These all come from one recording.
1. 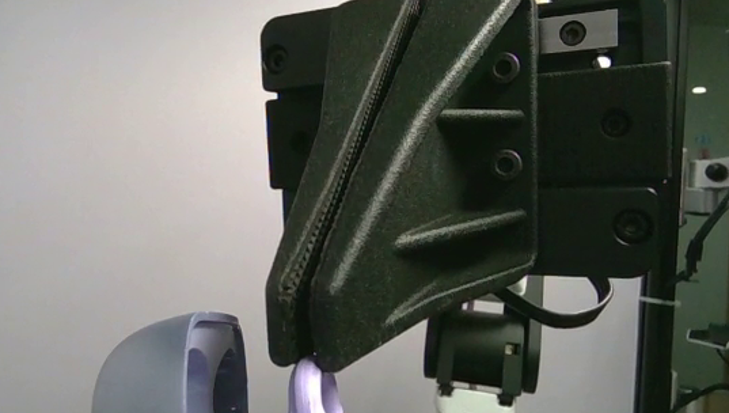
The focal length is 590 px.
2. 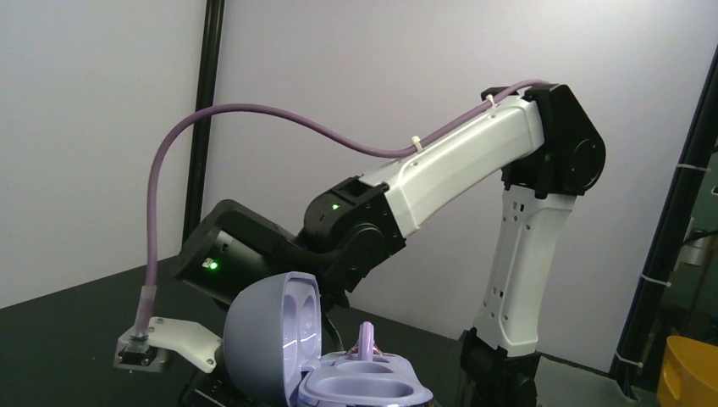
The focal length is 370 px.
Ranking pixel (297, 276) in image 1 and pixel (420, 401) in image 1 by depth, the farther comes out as pixel (420, 401) in image 1.
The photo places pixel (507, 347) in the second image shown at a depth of 418 millimeters.
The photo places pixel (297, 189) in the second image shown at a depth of 894 millimeters.
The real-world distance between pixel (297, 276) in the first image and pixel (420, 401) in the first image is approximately 738 millimeters.
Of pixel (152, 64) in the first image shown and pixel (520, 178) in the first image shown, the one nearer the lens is pixel (520, 178) in the first image shown.
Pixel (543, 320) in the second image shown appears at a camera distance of 749 millimeters.
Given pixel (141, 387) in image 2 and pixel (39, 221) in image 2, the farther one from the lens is pixel (39, 221) in image 2.
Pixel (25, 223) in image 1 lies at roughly 843 millimeters from the camera.
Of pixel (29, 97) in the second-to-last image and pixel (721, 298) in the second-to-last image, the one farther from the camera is pixel (721, 298) in the second-to-last image.
